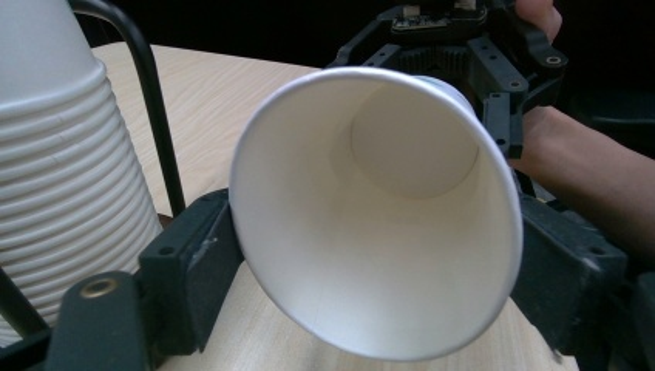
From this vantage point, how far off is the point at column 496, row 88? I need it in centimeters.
13.7 centimeters

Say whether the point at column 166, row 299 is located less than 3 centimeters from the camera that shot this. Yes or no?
no

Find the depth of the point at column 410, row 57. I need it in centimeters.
17.9 centimeters

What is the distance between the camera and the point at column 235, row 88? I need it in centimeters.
41.9 centimeters

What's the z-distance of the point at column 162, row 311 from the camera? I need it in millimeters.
66 millimeters

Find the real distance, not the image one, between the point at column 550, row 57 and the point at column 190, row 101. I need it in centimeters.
34.8 centimeters

